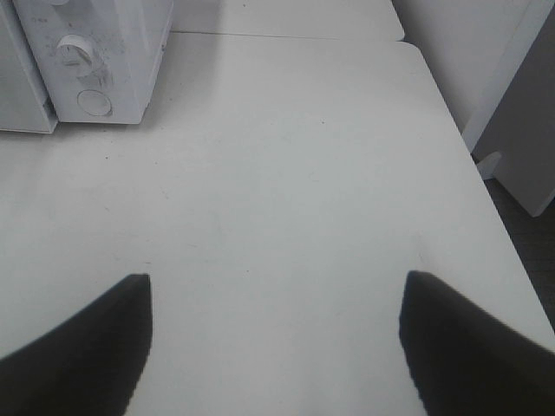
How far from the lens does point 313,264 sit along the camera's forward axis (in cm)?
40.9

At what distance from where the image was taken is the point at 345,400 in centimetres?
32.8

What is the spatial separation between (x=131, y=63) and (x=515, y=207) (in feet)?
4.19

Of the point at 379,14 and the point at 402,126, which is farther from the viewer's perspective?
the point at 379,14

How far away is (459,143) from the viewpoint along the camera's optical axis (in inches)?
21.49

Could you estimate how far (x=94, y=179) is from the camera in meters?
0.47

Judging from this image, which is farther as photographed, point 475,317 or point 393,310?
point 393,310

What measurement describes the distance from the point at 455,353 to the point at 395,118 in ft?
1.68

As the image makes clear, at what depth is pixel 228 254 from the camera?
41.3 cm

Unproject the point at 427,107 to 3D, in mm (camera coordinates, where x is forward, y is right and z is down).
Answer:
(594, 206, -113)

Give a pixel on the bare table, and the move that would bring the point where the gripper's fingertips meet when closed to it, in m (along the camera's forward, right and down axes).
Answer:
[286,156], offset (0.391, 0.011, -0.072)

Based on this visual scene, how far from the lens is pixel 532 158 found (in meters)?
1.23

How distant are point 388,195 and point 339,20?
1.331ft

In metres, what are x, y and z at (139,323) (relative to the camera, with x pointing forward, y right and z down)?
(0.107, -0.034, 0.033)

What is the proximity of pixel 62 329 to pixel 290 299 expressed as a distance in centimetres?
31.0

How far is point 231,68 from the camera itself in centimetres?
63.3

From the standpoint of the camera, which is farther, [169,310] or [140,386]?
[169,310]

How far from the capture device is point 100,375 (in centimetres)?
8.7
